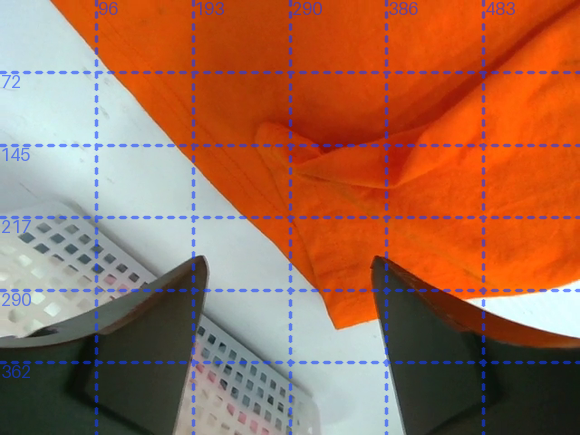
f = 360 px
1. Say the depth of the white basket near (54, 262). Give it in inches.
8.5 inches
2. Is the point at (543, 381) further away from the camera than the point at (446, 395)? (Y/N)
N
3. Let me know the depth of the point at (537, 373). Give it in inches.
2.0 inches
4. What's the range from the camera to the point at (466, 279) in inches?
7.5 inches
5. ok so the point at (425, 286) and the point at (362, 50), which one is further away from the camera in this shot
the point at (362, 50)
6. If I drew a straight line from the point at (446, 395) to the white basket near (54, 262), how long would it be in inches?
8.9 inches
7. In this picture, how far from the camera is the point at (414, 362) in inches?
4.0 inches
